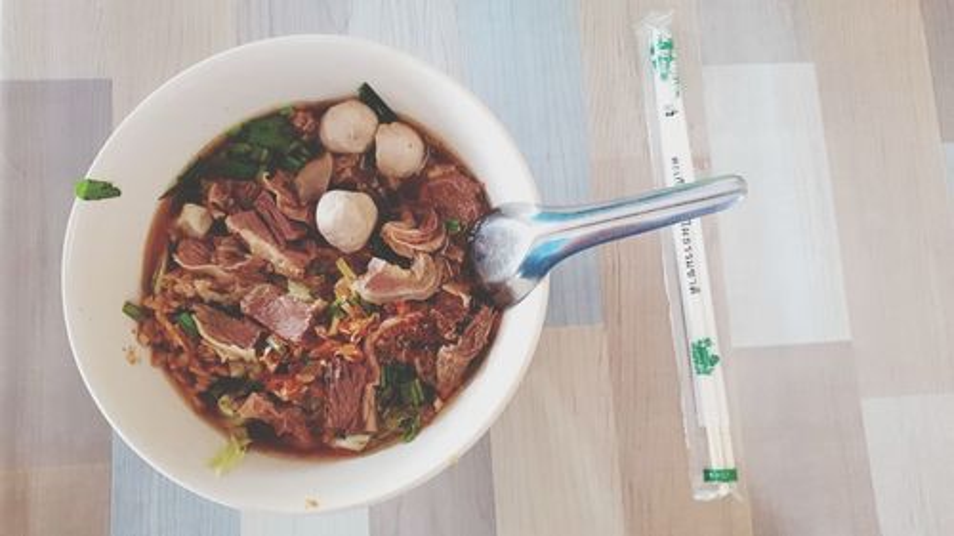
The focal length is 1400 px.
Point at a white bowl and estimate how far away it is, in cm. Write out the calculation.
Pixel: (128, 224)
Edges: (235, 506), (308, 37)
Size in pixels = √((308 - 235)² + (506 - 37)²) = 475 px
Actual size ≈ 18.6 cm
Depth = focal length · actual size / size in pixels = 1400 · 18.6 / 475 = 54.8 cm
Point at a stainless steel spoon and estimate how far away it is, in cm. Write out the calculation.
Pixel: (579, 229)
Edges: (472, 262), (745, 182)
Size in pixels = √((745 - 472)² + (262 - 182)²) = 284 px
Actual size ≈ 11.0 cm
Depth = focal length · actual size / size in pixels = 1400 · 11.0 / 284 = 54.2 cm
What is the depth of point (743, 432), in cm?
65.2
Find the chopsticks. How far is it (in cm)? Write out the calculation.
Pixel: (687, 275)
Edges: (653, 16), (718, 496)
Size in pixels = √((718 - 653)² + (496 - 16)²) = 484 px
Actual size ≈ 22.3 cm
Depth = focal length · actual size / size in pixels = 1400 · 22.3 / 484 = 64.5 cm
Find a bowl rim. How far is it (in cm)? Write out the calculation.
Pixel: (193, 73)
Edges: (289, 512), (323, 35)
Size in pixels = √((323 - 289)² + (512 - 35)²) = 478 px
Actual size ≈ 18.5 cm
Depth = focal length · actual size / size in pixels = 1400 · 18.5 / 478 = 54.2 cm
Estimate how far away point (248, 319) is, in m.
0.56
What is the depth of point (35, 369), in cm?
62.6
